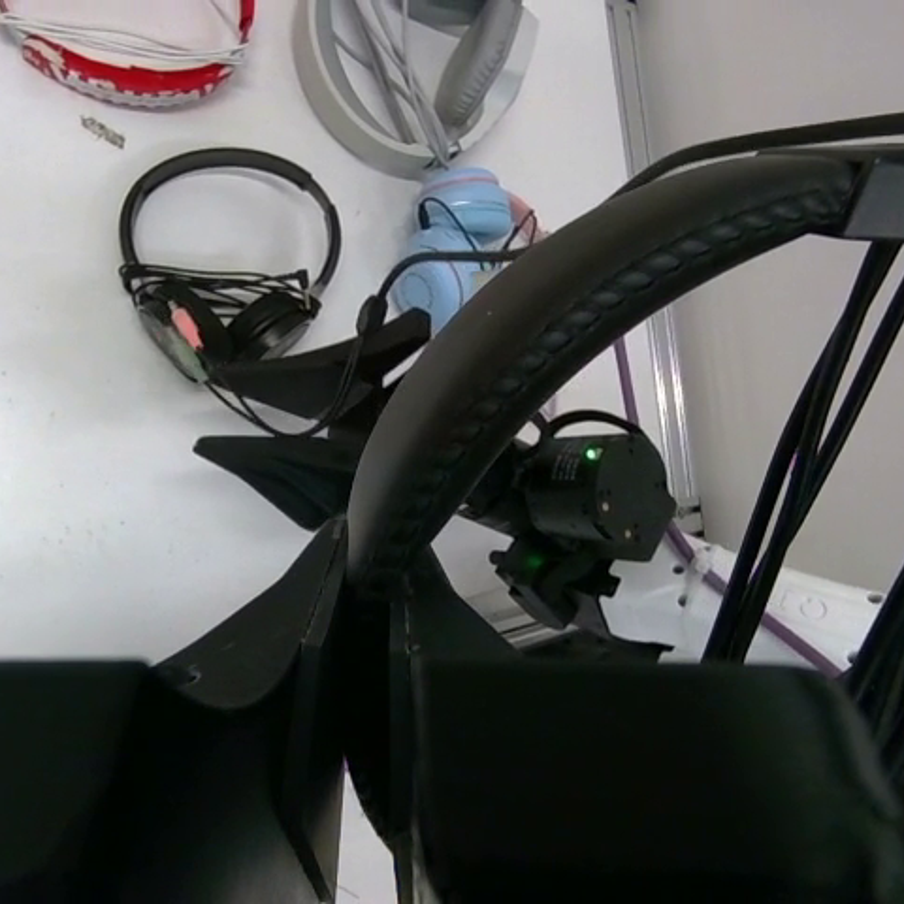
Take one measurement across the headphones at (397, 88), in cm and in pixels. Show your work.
Physical span ~ 18.0 cm
Edge pixels: (304, 88), (518, 88)
Apparent span = 518 - 304 = 214 px
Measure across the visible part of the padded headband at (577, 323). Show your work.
Physical span ~ 7.5 cm
Edge pixels: (349, 509), (783, 157)
Apparent span = sqrt((783 - 349)**2 + (509 - 157)**2) = 559 px
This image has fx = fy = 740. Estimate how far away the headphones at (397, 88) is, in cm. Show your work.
Depth = focal length * physical span / apparent span = 740 * 18.0 / 214 = 62.2 cm
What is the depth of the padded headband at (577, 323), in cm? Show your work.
Depth = focal length * physical span / apparent span = 740 * 7.5 / 559 = 9.9 cm
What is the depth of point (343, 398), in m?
0.410
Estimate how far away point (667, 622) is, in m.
0.417
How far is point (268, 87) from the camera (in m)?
0.589
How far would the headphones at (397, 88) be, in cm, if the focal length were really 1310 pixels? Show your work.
Depth = focal length * physical span / apparent span = 1310 * 18.0 / 214 = 110.2 cm
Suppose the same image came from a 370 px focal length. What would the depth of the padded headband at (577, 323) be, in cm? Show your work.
Depth = focal length * physical span / apparent span = 370 * 7.5 / 559 = 5.0 cm
